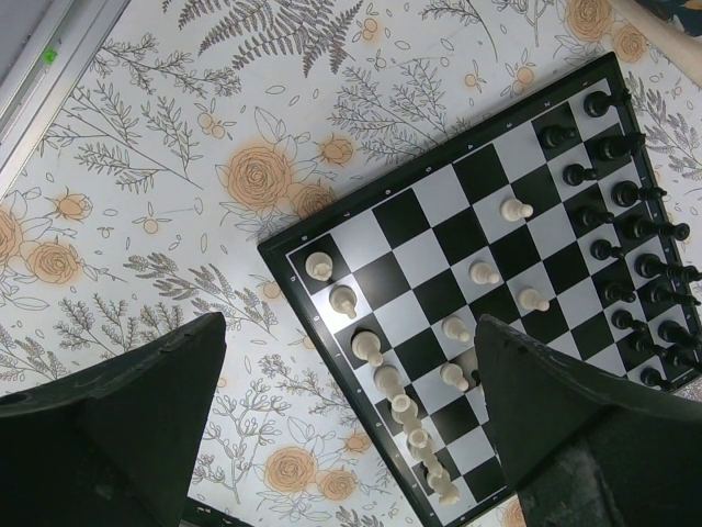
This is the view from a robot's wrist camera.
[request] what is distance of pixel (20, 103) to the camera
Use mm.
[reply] ~253 mm
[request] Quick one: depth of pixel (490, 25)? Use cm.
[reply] ~29.3 cm
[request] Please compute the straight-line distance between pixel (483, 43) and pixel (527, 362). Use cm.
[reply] ~26.6 cm
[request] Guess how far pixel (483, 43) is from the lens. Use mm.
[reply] ~295 mm
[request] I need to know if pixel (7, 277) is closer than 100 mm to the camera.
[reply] Nope
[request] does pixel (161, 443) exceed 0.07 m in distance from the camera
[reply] Yep
